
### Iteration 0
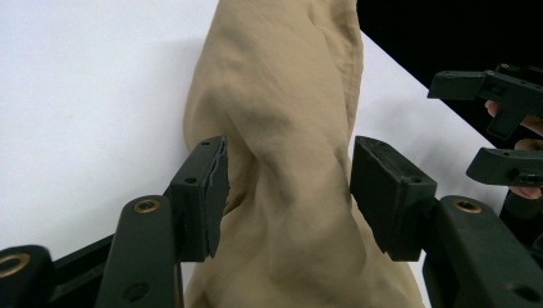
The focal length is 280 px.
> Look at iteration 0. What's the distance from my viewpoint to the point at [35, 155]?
Around 5.7 inches
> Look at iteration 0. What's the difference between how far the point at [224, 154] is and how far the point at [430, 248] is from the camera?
Around 1.0 inches

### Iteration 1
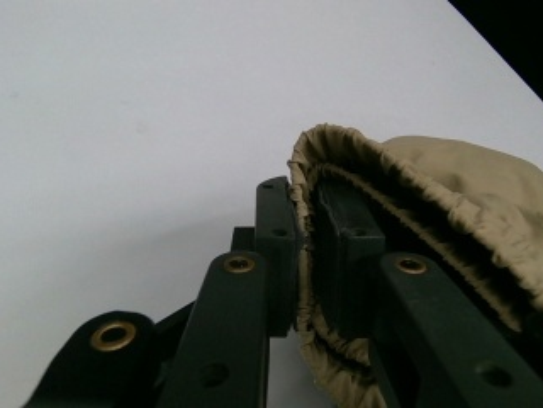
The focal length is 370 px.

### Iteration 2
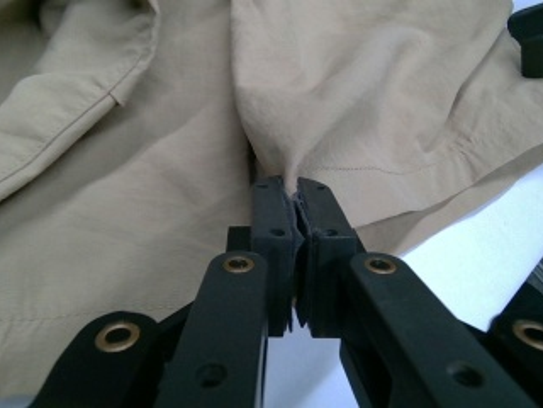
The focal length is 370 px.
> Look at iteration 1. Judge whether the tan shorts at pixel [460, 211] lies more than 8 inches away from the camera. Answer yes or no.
No
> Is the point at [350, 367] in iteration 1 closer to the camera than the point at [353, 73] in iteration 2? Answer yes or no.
Yes

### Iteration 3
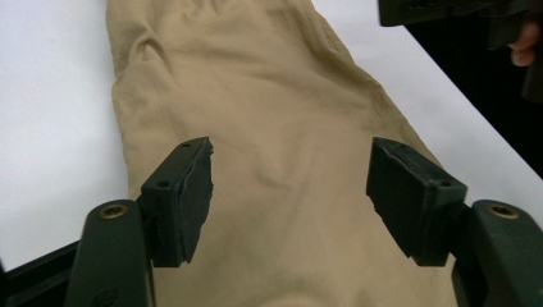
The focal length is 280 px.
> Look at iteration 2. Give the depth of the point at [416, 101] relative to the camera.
Around 7.9 inches
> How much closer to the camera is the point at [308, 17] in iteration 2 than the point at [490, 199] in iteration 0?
4.0 inches
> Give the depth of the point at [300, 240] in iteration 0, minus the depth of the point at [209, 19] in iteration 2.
-3.7 inches
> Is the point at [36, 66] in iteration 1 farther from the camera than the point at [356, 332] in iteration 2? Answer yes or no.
Yes
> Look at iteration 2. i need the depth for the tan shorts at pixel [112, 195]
Around 5.3 inches
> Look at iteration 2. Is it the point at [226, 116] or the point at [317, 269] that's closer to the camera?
The point at [317, 269]
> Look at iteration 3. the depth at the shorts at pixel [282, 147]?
Around 8.8 inches
